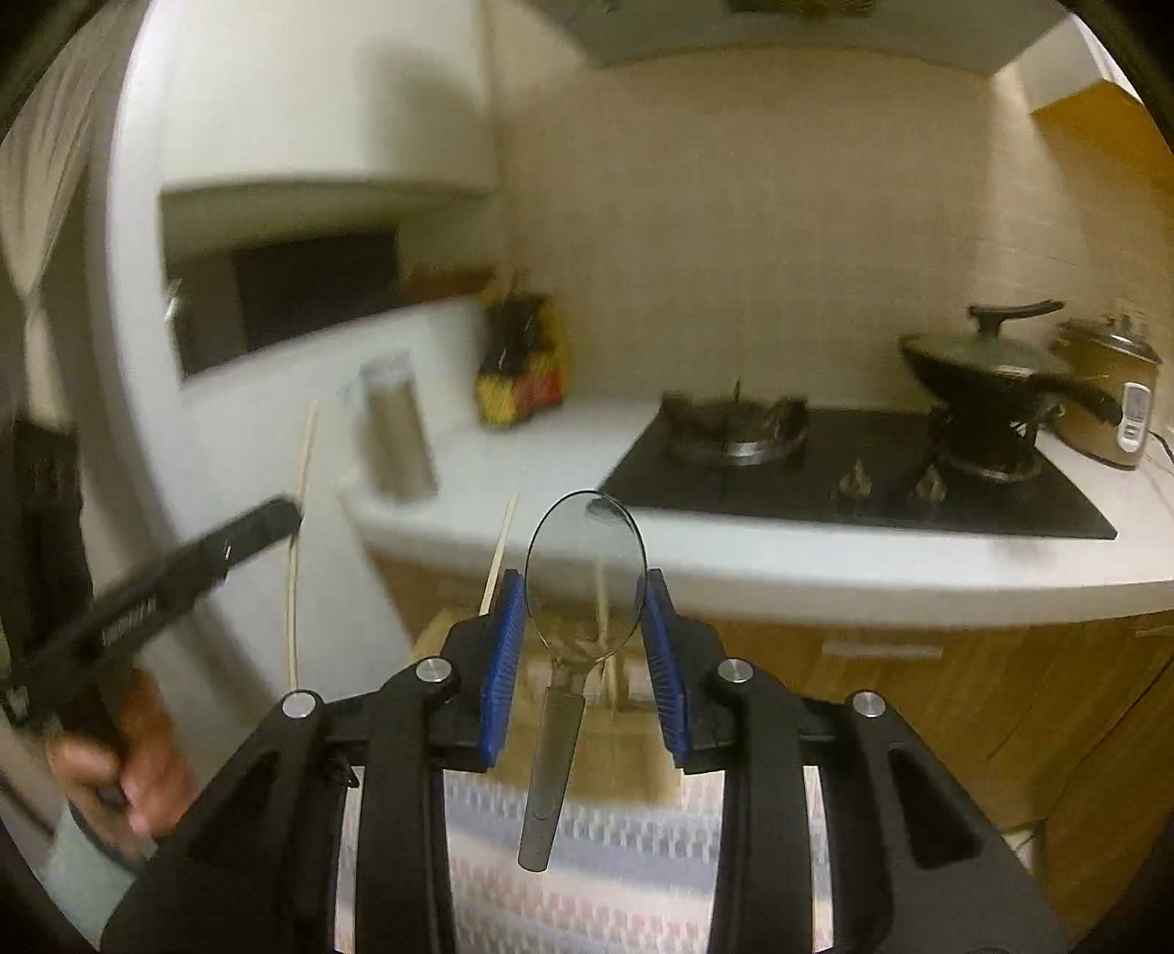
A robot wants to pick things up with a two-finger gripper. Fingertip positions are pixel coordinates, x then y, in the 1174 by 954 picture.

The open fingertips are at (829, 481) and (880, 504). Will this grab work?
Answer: Yes

